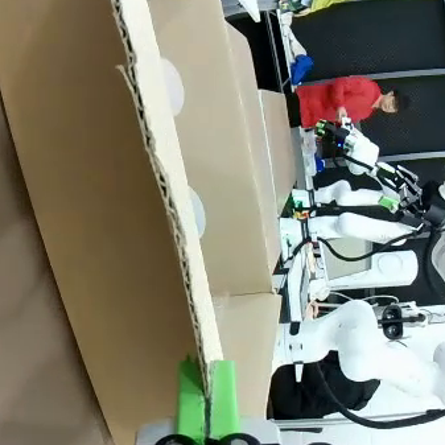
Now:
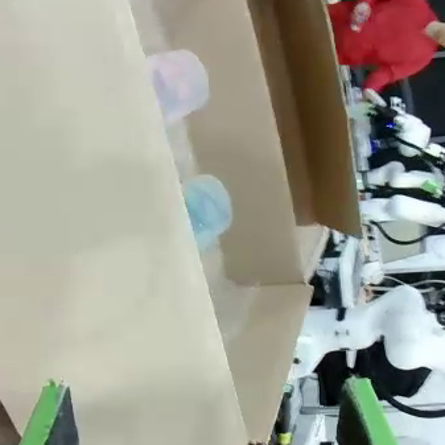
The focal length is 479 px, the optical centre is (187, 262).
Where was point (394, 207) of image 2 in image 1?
[342, 225]
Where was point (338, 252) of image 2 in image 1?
[287, 269]
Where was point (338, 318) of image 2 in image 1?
[292, 333]
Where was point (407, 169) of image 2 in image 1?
[354, 188]
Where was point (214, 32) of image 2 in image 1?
[189, 42]
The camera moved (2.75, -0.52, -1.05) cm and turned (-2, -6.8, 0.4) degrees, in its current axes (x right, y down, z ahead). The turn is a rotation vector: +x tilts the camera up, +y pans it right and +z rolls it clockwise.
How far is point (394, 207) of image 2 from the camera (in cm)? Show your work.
Match in image 1: (342, 225)
Lens distortion: too large to triangulate
Depth ≈ 215.9 cm
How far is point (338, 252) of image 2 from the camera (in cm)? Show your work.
Match in image 1: (287, 269)
Lens distortion: too large to triangulate
Depth ≈ 236.8 cm
